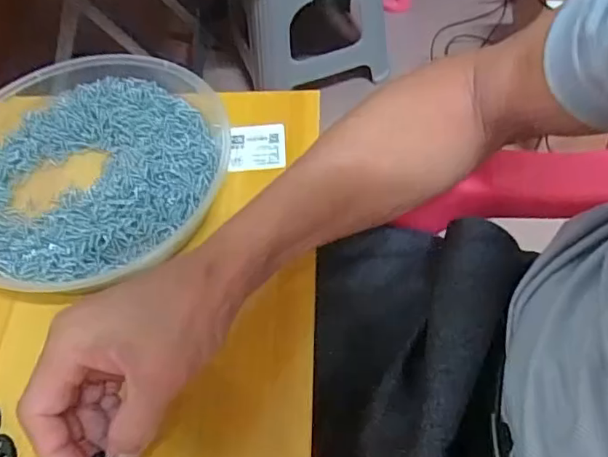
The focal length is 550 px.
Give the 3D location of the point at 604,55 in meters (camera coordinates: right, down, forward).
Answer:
(0.153, -0.088, 0.281)

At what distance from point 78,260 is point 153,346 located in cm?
15.0

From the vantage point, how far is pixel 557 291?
0.340m

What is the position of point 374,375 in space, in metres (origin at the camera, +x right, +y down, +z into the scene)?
(0.050, 0.105, 0.392)

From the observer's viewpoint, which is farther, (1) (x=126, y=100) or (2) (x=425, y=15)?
(2) (x=425, y=15)

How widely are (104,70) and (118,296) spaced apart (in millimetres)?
285

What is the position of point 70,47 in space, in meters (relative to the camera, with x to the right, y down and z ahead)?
(-0.451, -0.348, 1.042)

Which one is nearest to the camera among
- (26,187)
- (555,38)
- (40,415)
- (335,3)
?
(40,415)

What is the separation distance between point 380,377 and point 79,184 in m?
0.289

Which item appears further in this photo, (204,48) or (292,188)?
(204,48)

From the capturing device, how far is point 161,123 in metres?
0.465

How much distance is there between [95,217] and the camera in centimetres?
41.3

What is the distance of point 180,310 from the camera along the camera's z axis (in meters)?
0.276

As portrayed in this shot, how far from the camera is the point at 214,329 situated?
0.280 metres

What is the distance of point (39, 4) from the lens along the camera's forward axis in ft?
3.108

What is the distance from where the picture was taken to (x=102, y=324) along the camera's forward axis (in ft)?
0.865

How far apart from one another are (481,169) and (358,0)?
2.451ft

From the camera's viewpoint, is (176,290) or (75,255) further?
(75,255)

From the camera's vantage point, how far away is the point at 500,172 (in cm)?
42.2

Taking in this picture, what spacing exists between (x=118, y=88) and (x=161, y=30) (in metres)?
0.890

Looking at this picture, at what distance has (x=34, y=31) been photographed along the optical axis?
996 mm

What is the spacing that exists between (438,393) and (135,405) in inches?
6.86

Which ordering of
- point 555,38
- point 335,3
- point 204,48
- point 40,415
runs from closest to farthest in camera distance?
point 40,415 → point 555,38 → point 335,3 → point 204,48
